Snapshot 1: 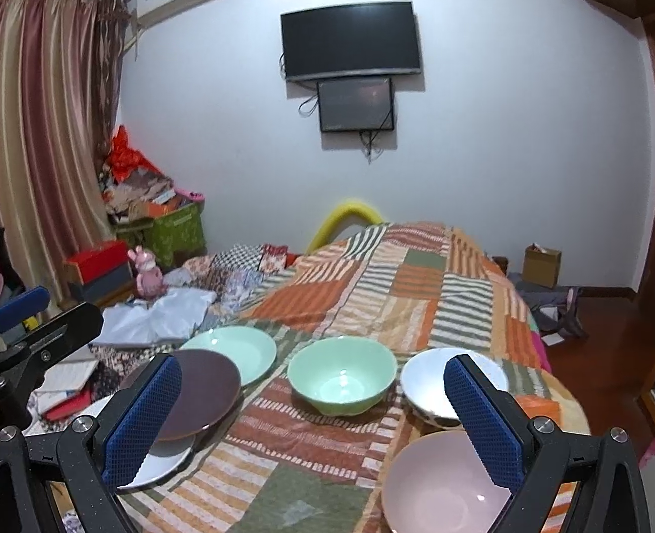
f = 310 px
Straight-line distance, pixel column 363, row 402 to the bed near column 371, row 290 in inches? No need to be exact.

roughly 15 in

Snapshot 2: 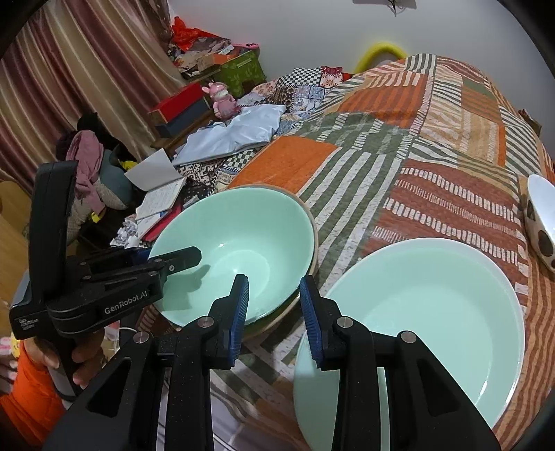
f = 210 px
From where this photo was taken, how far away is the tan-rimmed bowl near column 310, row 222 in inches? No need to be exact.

roughly 7 in

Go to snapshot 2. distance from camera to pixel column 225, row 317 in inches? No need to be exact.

roughly 3 in

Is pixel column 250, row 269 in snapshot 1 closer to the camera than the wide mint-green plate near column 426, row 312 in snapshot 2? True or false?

false

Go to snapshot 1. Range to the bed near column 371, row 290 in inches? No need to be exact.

roughly 28 in

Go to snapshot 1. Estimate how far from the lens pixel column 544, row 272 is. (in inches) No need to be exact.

roughly 53 in

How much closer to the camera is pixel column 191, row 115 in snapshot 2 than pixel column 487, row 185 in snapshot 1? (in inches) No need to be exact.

25 in

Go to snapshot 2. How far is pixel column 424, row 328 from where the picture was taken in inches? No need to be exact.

roughly 5 in

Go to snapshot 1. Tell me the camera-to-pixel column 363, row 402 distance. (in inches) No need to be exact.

roughly 13 in

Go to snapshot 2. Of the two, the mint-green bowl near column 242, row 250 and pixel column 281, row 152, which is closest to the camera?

the mint-green bowl near column 242, row 250

